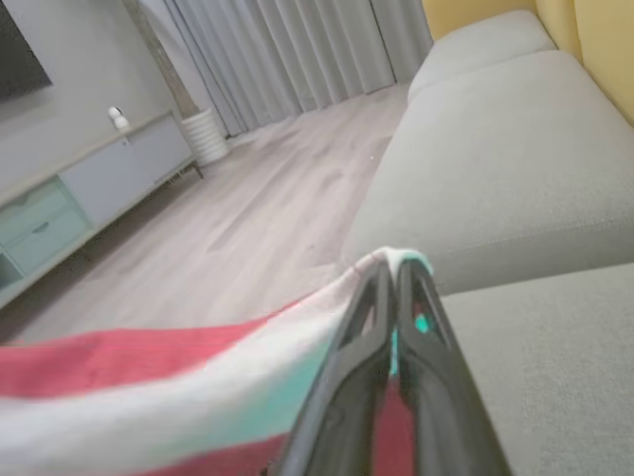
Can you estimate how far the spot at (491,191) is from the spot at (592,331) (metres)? Around 0.387 metres.
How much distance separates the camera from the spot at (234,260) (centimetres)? Approximately 195.0 centimetres.
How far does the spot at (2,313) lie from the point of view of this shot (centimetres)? Maybe 260.8 centimetres.
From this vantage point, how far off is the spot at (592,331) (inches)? Somewhere near 15.5 inches.
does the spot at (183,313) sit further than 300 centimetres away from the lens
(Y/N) N
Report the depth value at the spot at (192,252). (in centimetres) 221.4 centimetres, roughly.
